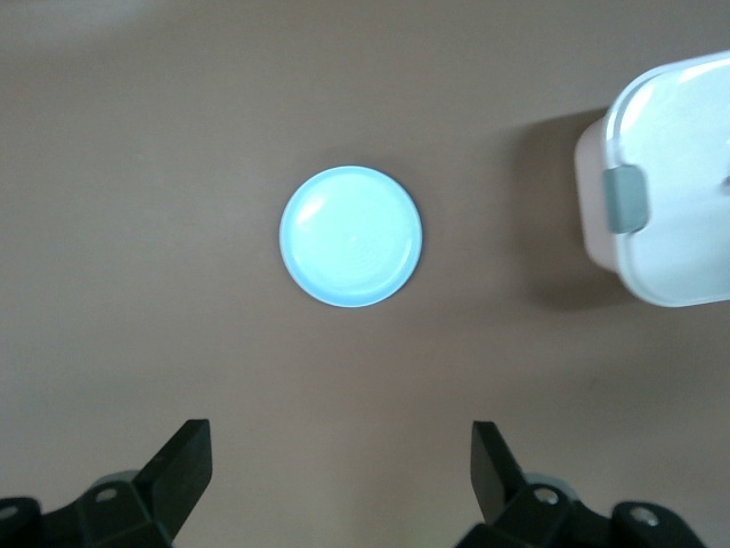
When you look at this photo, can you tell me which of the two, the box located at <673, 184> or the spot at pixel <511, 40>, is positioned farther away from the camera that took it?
spot at pixel <511, 40>
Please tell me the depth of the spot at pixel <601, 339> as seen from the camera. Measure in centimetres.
61.0
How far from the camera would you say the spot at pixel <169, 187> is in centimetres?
60.3
